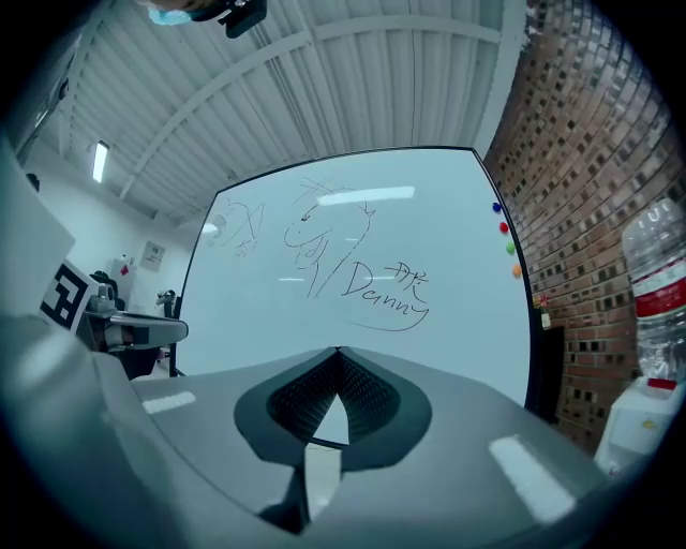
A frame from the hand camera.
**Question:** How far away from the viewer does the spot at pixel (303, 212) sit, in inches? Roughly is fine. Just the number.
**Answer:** 19

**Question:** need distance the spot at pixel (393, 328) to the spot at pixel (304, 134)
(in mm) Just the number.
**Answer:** 1955

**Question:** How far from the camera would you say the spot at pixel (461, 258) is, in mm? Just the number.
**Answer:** 331

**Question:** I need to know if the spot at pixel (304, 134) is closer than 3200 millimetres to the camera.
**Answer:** Yes

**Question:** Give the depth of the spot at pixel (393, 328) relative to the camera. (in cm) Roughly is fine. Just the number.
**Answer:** 33

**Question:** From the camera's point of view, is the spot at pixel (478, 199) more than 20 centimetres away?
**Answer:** Yes

